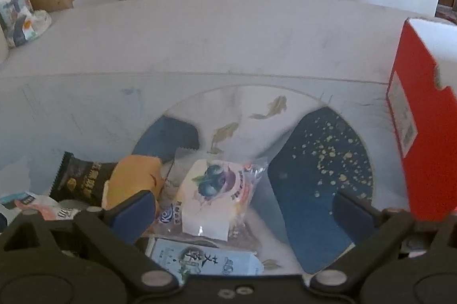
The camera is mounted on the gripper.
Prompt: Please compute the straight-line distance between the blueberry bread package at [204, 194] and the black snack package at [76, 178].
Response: about 130 mm

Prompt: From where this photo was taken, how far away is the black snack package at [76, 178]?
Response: about 239 mm

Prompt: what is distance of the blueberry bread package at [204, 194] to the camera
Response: about 211 mm

